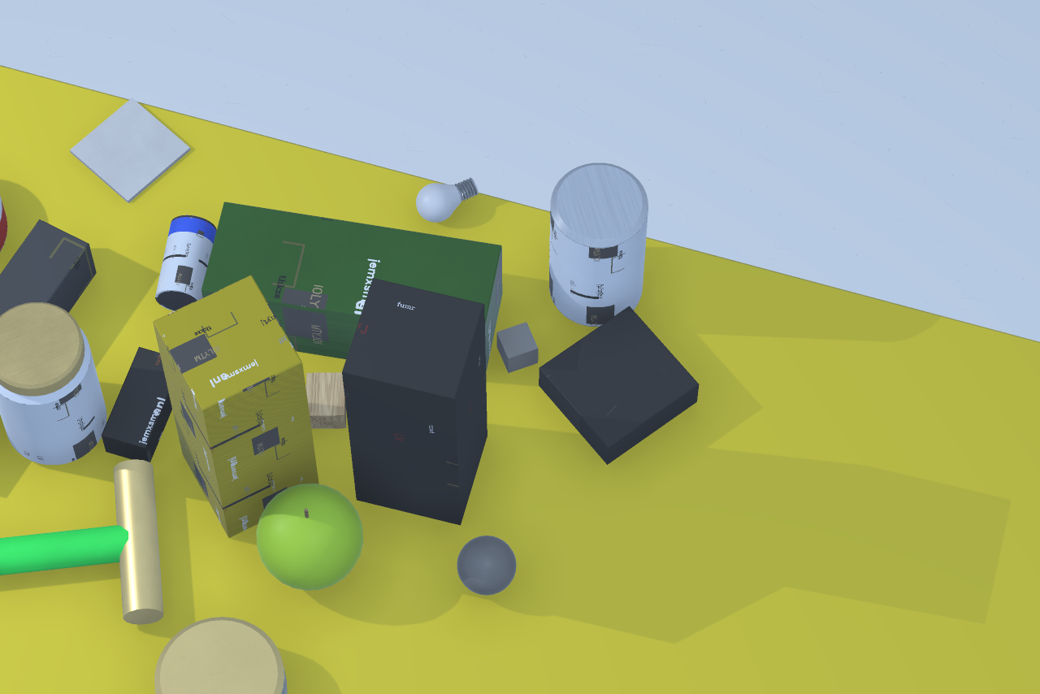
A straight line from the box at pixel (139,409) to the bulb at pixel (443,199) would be 0.3 metres long.
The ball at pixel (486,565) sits 2.1 metres from the camera.
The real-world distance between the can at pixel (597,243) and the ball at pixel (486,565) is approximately 0.2 metres.
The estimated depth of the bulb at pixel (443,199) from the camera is 2.2 metres.
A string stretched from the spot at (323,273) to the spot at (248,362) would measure 0.2 metres.
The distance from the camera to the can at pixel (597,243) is 2.1 metres.
